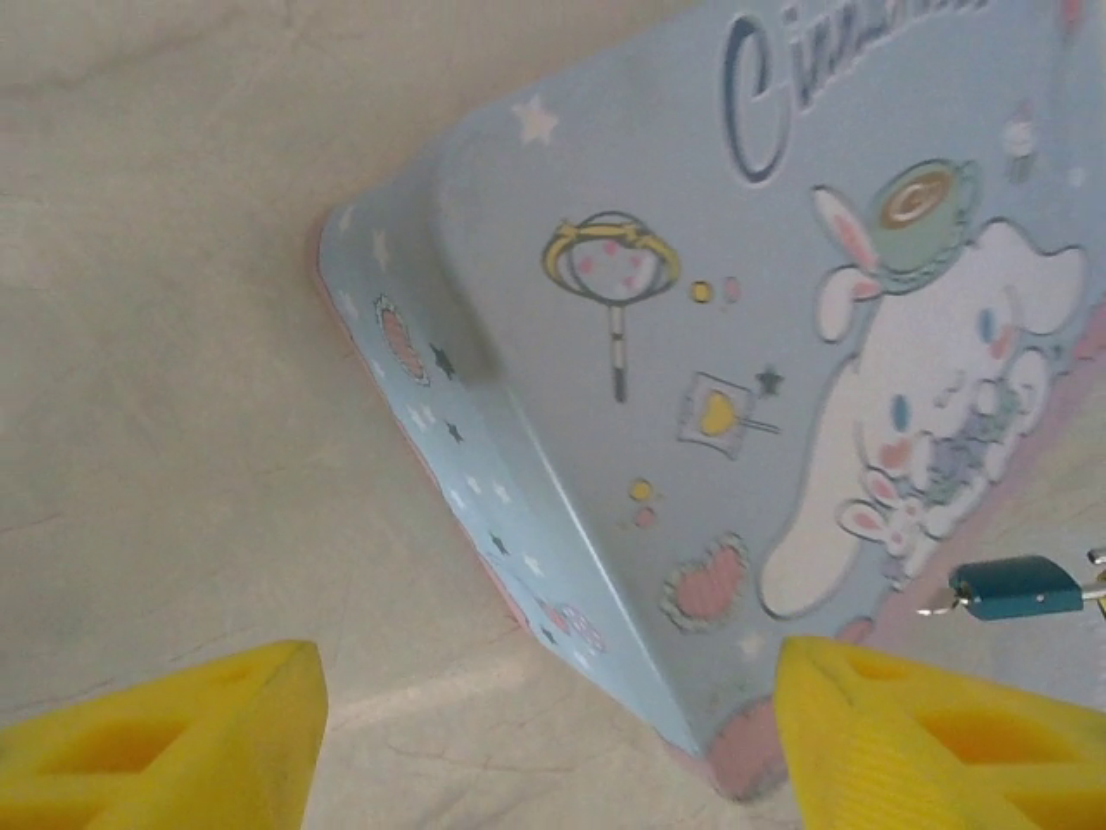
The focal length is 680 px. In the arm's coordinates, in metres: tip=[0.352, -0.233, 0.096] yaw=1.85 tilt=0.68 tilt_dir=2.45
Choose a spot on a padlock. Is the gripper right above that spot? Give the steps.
Padlock: pixel (1017, 588)
Where the gripper would land: (363, 545)
Gap right in the picture ≈ 0.154 m
Gap up in the picture ≈ -0.021 m
Picture right, in the arm's axes = (cos(yaw), sin(yaw)) = (cos(1.85), sin(1.85)) = (-0.276, 0.961)
Picture up, in the arm's axes = (-sin(yaw), cos(yaw)) = (-0.961, -0.276)
Move = gap right · picture right + gap up · picture up = 0.154 · (-0.276, 0.961) + (-0.021) · (-0.961, -0.276) = (-0.022, 0.154) m
Goal = tip + move = (0.352, -0.233) + (-0.022, 0.154) = (0.330, -0.079) m
Distance to move = √((-0.022)² + 0.154²) = 0.156 m
Lined up (within 0.02 m)? 0.156 ≥ 0.02, so no
